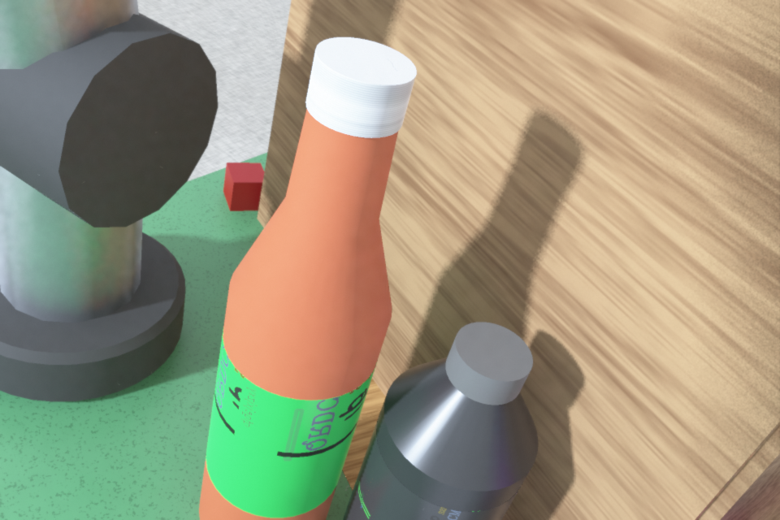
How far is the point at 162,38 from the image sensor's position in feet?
0.963

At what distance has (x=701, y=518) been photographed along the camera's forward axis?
26.7 centimetres

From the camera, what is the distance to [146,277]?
16.04 inches

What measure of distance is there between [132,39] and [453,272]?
0.565 ft

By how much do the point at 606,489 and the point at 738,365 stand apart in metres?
0.086

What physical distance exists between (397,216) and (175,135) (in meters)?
0.118

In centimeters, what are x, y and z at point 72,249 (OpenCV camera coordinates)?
(-14.6, -0.5, 34.2)

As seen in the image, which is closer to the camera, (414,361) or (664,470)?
(664,470)

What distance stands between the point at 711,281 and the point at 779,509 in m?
0.173

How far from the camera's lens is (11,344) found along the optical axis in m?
0.352

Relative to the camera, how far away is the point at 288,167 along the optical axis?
0.475 meters

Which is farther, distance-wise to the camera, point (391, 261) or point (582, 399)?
point (391, 261)

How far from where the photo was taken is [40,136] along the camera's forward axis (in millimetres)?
280

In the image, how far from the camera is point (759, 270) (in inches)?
9.01

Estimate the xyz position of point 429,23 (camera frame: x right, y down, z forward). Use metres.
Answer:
(0.018, -0.107, 0.336)

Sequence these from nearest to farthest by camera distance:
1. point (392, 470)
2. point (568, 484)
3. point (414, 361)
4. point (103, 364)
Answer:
point (392, 470) → point (568, 484) → point (103, 364) → point (414, 361)

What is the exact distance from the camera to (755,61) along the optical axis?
0.716 feet

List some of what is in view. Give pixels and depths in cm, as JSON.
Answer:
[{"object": "cube", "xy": [243, 185], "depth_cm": 51.9}]
